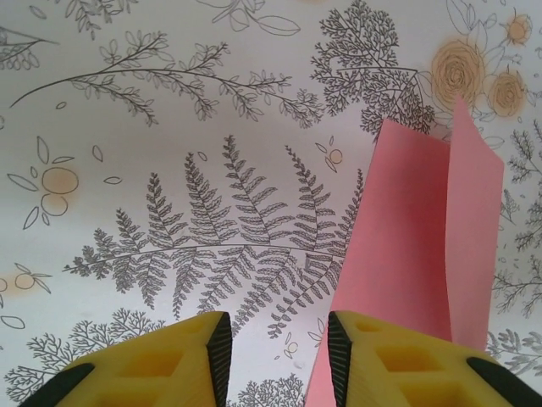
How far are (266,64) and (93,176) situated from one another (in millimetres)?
91

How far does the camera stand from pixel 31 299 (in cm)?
13.5

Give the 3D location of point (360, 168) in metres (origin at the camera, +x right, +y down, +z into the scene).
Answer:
(0.046, -0.019, 0.177)

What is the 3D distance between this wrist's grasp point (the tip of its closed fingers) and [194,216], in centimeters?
7.6

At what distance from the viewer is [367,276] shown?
188 millimetres

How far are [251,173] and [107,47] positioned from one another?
0.260ft

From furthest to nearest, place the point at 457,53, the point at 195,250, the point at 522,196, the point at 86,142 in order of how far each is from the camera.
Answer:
the point at 522,196
the point at 457,53
the point at 195,250
the point at 86,142

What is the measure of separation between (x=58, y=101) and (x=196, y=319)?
0.106 m

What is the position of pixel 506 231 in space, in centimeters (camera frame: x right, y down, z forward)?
(15.8, 1.9, 22.1)

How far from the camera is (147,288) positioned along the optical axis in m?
0.150

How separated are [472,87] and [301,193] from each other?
4.92 inches

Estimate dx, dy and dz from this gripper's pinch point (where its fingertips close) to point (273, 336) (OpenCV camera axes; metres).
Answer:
(-0.002, 0.035, 0.080)

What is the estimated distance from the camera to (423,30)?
7.04 inches

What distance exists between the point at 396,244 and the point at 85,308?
163 millimetres

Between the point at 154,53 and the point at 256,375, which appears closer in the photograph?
the point at 154,53

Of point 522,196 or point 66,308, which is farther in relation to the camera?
point 522,196

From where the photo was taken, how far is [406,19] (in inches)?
6.86

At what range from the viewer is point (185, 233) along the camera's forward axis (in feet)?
0.499

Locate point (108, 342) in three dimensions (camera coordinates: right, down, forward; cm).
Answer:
(-7.4, 6.2, 14.7)

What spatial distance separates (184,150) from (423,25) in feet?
0.478

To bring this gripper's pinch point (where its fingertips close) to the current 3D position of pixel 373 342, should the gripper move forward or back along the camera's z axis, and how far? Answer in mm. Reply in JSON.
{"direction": "back", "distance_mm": 24}

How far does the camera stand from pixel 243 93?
152 millimetres

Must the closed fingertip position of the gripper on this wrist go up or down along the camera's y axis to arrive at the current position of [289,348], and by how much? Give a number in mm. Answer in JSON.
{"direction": "down", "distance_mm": 44}

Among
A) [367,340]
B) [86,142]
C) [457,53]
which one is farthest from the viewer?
[457,53]

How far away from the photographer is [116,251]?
0.470 ft

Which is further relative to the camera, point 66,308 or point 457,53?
point 457,53

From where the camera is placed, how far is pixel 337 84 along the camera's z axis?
0.166 metres
